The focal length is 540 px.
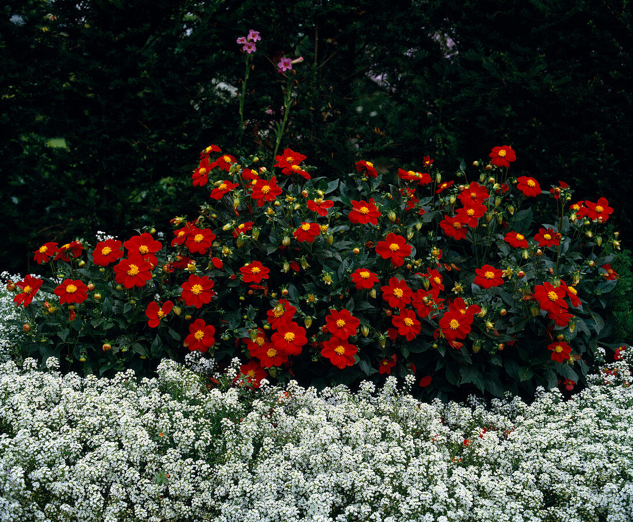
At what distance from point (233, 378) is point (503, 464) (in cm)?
123

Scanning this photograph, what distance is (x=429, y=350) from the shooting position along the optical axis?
2734 millimetres

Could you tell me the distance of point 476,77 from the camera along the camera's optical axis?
11.4ft

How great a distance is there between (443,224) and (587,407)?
108cm

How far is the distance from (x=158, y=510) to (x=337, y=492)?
63 cm

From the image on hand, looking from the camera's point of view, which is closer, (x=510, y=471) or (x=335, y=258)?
(x=510, y=471)

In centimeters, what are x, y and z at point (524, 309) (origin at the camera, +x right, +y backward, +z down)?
(99, -259, 23)

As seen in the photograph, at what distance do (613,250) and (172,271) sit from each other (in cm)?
249

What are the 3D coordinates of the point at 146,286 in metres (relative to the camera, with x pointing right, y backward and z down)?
(-0.84, -2.70, 0.13)

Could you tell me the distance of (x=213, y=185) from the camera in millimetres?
2889

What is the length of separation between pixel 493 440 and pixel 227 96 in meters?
2.99

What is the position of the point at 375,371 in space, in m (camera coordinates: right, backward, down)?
(0.28, -2.60, 0.53)

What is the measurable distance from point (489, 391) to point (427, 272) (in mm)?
645

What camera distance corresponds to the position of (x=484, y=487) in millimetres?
1912

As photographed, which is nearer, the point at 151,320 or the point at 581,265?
the point at 151,320

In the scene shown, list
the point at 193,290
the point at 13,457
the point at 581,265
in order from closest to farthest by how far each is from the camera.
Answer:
the point at 13,457 < the point at 193,290 < the point at 581,265

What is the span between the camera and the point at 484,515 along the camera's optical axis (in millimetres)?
1787

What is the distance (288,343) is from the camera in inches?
95.3

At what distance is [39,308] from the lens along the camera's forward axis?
2.75 meters

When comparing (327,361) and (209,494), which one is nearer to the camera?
(209,494)

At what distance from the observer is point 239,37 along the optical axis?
3.90 meters

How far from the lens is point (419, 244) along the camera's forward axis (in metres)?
2.94

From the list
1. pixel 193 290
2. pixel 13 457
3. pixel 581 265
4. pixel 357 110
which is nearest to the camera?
pixel 13 457
